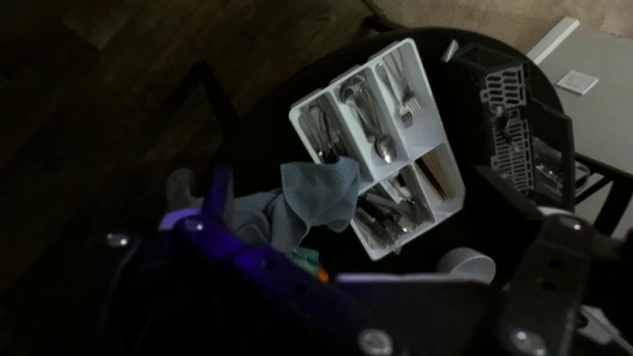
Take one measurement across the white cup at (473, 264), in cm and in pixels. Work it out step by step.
True size ≈ 17.4 cm
Edge pixels: (439, 259), (496, 268)
Size in pixels = sqrt((496 - 439)^2 + (268 - 259)^2) = 58 px
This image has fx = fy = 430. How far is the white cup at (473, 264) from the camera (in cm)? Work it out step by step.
Distance = focal length * true size / size in pixels = 430 * 17.4 / 58 = 129.0 cm
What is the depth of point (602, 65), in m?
1.439
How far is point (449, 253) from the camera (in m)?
1.226
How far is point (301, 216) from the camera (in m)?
0.896
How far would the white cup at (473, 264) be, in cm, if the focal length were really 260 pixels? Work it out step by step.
Distance = focal length * true size / size in pixels = 260 * 17.4 / 58 = 78.0 cm
